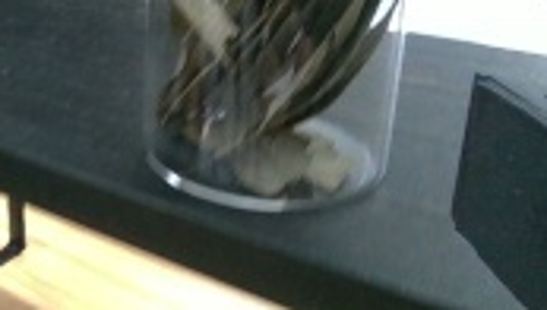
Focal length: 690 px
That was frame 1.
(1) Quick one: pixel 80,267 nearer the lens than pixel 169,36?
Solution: No
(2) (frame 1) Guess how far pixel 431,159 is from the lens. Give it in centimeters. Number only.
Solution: 19.9
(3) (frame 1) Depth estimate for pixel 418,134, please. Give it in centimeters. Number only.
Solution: 21.6
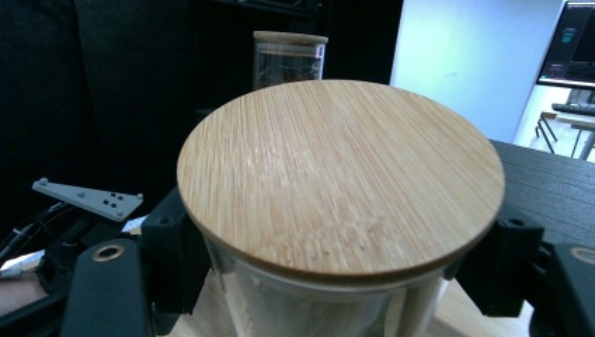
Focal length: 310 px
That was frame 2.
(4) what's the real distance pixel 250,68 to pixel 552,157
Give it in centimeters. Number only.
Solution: 128.4
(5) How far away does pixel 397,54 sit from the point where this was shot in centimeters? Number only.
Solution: 173.4
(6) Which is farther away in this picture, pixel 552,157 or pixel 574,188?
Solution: pixel 552,157
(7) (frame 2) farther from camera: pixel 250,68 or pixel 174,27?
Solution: pixel 250,68
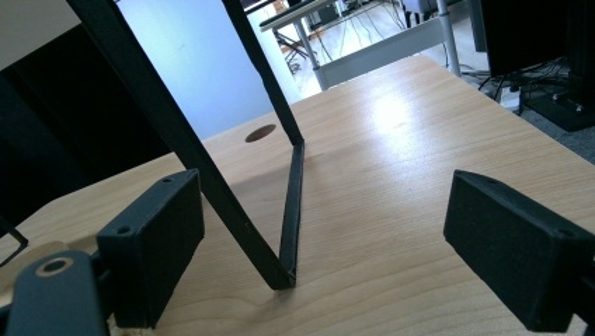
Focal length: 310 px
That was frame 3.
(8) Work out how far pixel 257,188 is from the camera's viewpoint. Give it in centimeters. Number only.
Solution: 29.9
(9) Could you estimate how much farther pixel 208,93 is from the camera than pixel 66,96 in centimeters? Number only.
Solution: 42.6
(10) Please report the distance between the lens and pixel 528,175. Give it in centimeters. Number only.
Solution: 17.3
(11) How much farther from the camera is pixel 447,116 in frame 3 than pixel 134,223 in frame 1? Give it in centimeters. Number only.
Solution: 9.7
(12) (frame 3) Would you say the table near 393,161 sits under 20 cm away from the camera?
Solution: No
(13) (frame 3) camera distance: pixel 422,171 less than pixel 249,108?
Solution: Yes
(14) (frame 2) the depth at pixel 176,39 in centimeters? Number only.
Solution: 112.5
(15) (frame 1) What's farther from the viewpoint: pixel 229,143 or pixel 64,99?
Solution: pixel 64,99
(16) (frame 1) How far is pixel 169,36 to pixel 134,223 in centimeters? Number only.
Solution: 4.6
